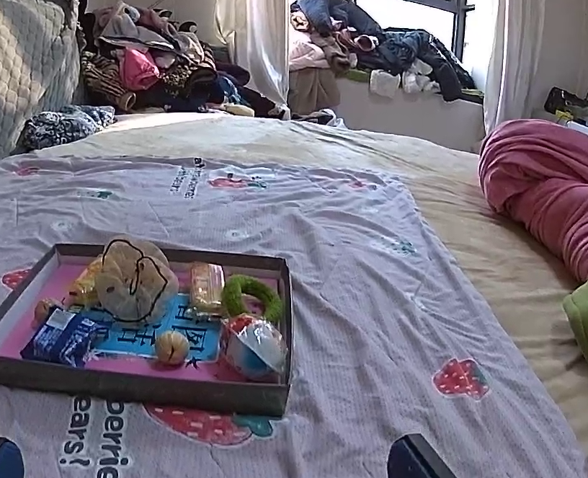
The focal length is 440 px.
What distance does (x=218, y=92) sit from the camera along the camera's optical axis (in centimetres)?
200.2

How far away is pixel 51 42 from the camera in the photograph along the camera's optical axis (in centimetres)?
138.2

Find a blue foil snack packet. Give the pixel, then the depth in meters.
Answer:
(60, 342), 0.362 meters

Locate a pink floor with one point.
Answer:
(126,364)

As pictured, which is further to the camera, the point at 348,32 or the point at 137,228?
the point at 348,32

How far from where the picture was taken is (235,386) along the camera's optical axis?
342mm

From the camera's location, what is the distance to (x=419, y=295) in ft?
1.85

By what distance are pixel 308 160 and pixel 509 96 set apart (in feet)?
7.36

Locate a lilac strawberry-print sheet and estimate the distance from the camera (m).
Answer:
(357, 313), 0.510 m

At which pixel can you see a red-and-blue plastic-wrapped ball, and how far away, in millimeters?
(254,347), 366 millimeters

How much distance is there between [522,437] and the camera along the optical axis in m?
0.34

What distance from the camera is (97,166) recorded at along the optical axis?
907 millimetres

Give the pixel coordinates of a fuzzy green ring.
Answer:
(256, 290)

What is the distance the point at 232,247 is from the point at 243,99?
5.997 ft

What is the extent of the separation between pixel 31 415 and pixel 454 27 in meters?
3.87

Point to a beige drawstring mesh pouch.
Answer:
(132, 277)

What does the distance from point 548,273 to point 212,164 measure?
2.385 ft

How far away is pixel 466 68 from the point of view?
3.16m

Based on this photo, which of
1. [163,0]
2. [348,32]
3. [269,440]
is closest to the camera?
[269,440]

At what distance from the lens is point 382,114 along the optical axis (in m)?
2.88

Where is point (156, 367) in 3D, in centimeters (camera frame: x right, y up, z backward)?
(-12.7, -11.8, -38.4)

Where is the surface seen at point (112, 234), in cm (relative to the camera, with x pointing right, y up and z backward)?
(-25.8, 1.1, -59.8)

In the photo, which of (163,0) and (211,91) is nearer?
(211,91)
